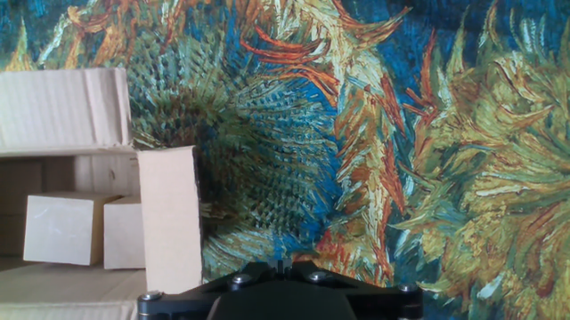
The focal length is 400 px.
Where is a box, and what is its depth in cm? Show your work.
Pixel: (123, 212)
Edges: (122, 198), (124, 268)
Size in the image = sqrt((124 - 122)^2 + (268 - 198)^2) = 70 px
Physical size: about 6.1 cm
Distance from the camera = focal length * physical size / size in the image = 400 * 6.1 / 70 = 34.9 cm
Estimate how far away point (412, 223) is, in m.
0.425
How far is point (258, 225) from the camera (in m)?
0.422
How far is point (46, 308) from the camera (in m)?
0.279
